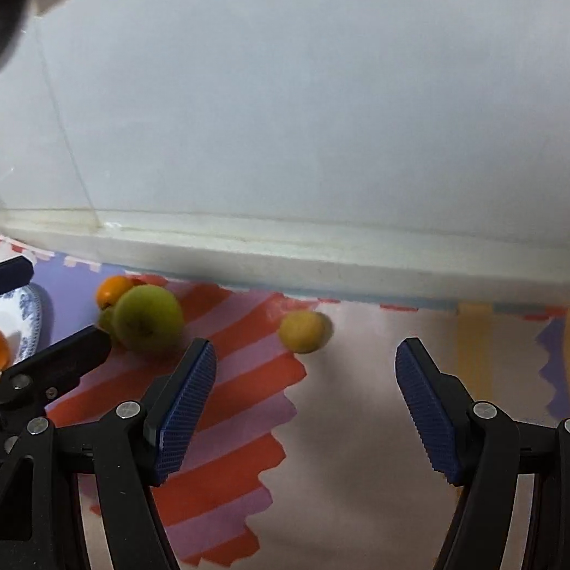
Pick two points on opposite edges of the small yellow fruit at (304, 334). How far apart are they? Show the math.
Physical span ≈ 2.9 cm
Opposite edges: (300, 354), (310, 310)
Apparent span = √((310 − 300)² + (354 − 310)²) = 45 px
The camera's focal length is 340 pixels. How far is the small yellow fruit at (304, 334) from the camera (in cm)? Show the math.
Depth = focal length × physical span ÷ apparent span = 340 × 2.9 ÷ 45 = 21.9 cm
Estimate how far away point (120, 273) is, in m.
0.273
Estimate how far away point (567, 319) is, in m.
0.189
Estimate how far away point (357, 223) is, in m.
0.213
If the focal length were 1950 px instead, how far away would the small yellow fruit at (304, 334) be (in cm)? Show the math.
Depth = focal length × physical span ÷ apparent span = 1950 × 2.9 ÷ 45 = 125.7 cm
